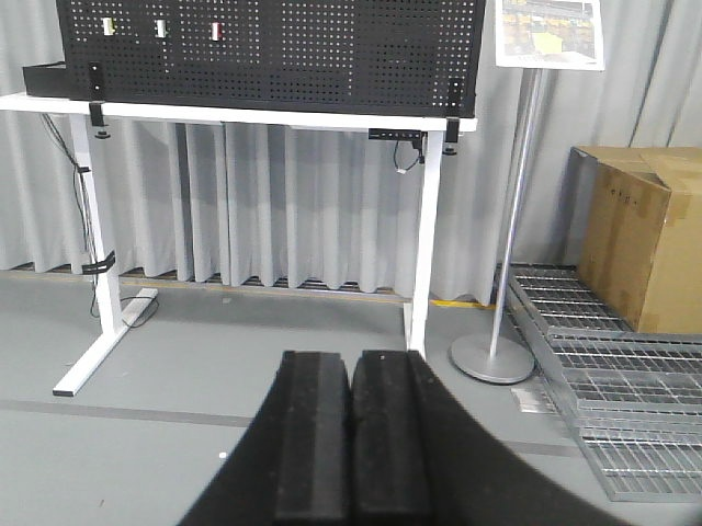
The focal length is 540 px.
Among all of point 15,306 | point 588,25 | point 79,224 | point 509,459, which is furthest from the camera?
point 79,224

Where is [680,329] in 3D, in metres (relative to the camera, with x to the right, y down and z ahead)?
(0.992, 0.245, 1.644)

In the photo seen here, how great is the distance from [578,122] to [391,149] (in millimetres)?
734

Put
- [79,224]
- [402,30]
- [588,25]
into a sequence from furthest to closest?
[79,224] → [588,25] → [402,30]

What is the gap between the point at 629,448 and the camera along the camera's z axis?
1.462 metres

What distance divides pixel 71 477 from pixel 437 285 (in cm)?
145.4

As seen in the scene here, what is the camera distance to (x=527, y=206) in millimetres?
2232

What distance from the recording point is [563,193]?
87.73 inches

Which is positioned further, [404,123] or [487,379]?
[487,379]

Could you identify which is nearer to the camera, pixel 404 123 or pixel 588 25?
pixel 404 123

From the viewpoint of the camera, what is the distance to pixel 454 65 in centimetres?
128.2

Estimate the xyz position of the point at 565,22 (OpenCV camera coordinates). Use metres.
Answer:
(0.574, -0.603, 1.458)

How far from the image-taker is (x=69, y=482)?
1.301m

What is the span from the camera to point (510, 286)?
2101 mm

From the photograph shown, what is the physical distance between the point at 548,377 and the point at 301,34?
1.252 metres

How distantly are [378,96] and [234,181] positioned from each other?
947mm

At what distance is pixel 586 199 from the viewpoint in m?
2.247

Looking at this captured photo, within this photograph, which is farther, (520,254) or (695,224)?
(520,254)

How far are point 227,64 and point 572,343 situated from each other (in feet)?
4.224

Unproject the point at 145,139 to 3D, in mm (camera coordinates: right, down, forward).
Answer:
(-795, -420, 2116)

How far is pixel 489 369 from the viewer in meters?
1.785

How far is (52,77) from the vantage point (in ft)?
4.459

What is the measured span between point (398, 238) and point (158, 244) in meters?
1.001
